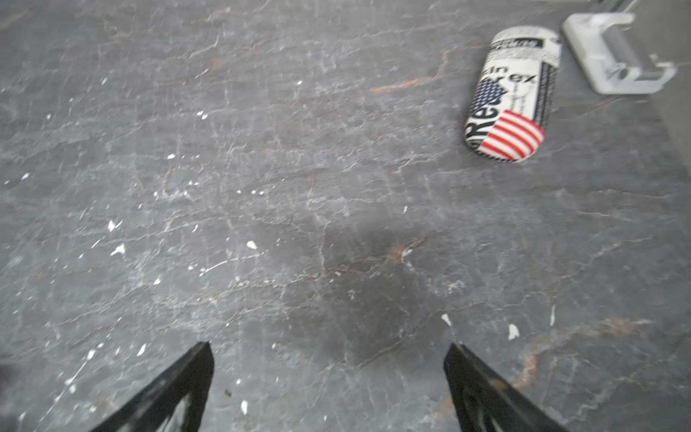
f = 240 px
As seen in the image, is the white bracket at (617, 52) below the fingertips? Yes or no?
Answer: No.
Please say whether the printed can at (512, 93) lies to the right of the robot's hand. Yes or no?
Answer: yes
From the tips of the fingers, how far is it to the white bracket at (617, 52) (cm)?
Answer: Roughly 39.4 centimetres.
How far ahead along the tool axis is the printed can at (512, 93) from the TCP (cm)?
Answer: That'd be 18.0 centimetres.
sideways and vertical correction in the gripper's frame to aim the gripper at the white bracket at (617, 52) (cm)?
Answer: Move the gripper 29.3 centimetres right and 11.8 centimetres up.
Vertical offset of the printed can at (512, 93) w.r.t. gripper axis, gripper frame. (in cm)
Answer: Roughly 8.4 centimetres up.
